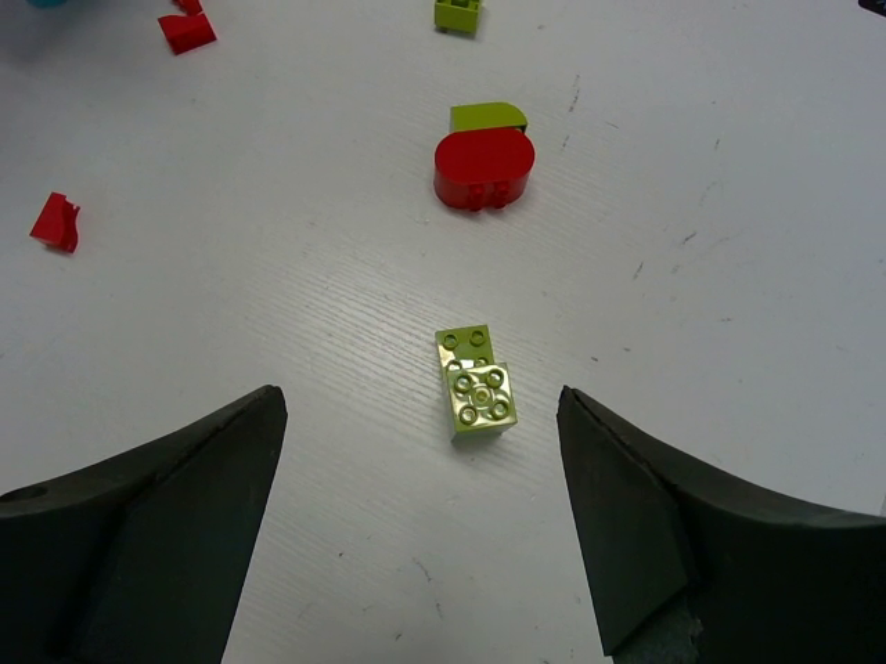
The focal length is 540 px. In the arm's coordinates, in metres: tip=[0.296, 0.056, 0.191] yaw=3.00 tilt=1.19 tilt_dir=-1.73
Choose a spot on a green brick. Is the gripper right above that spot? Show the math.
Green brick: pixel (474, 383)
Where the gripper would land: (420, 459)
Offset right in the image ≈ 0.027 m
Offset up in the image ≈ 0.032 m
Image right, in the arm's axes = (cos(yaw), sin(yaw)) = (cos(3.00), sin(3.00)) = (-0.990, 0.141)
Image up, in the arm's axes = (-sin(yaw), cos(yaw)) = (-0.141, -0.990)
Move = offset right × image right + offset up × image up = 0.027 × (-0.990, 0.141) + 0.032 × (-0.141, -0.990) = (-0.031, -0.028) m
New position = tip + move = (0.296, 0.056) + (-0.031, -0.028) = (0.265, 0.028) m
Distance to move = √((-0.031)² + (-0.028)²) = 0.042 m
Lined up (within 0.02 m)? 0.042 ≥ 0.02, so no
